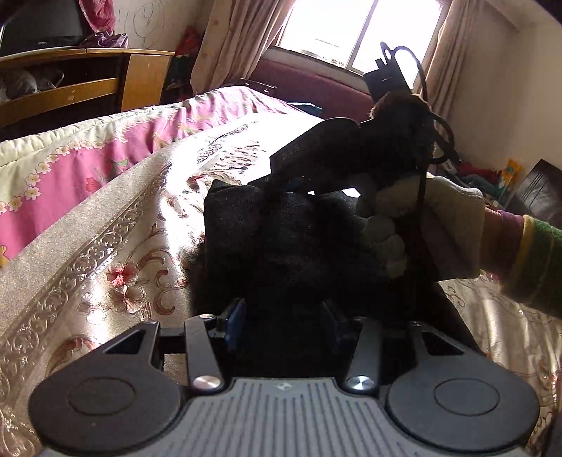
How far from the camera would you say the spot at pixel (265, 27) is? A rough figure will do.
Approximately 1.6 m.
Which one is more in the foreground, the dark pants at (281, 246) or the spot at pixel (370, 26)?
The dark pants at (281, 246).
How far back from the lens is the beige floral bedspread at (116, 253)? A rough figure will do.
Approximately 0.2 m.
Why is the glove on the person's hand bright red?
The glove isn't red, it's a pale whitish-grey.
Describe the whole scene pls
It's a bedroom-like room with a bed covered in shiny floral fabric, a dark piece of clothing on top, and a bright window with curtains behind. A person in a light glove reaches in from the right with a black device, and black gripper fingers sit along the bottom edge. A wooden piece of furniture stands at the upper left.
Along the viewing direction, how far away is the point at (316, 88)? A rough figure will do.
Approximately 1.9 m.
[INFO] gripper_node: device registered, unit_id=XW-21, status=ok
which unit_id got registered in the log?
The registered unit_id is XW-21.
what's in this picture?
A gloved hand holds a black handheld device with a cable over a dark garment laid on a patterned bed, with black gripper fingers in the foreground.
